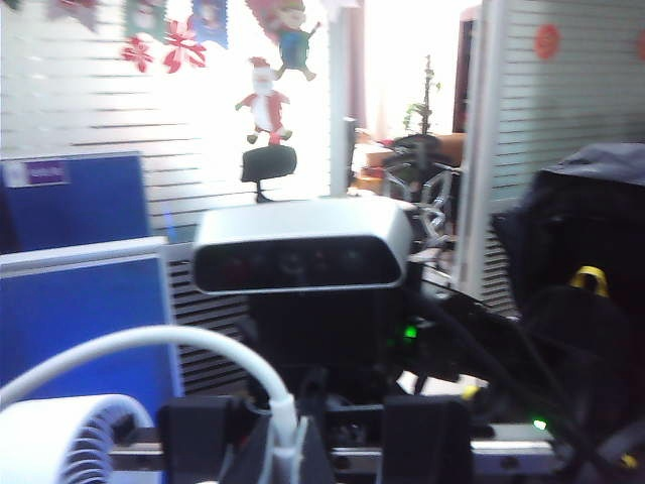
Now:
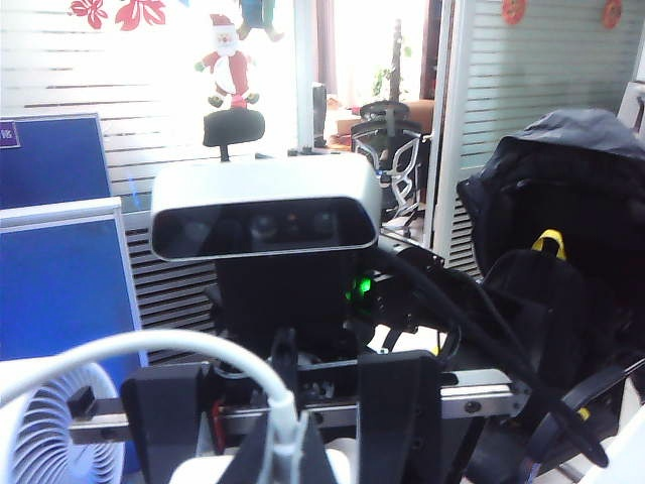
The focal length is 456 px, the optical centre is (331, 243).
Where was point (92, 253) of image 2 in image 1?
[135, 290]
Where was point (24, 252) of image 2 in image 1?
[72, 289]
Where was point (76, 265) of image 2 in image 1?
[119, 302]
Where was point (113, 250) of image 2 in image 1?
[155, 287]
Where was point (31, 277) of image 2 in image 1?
[78, 313]
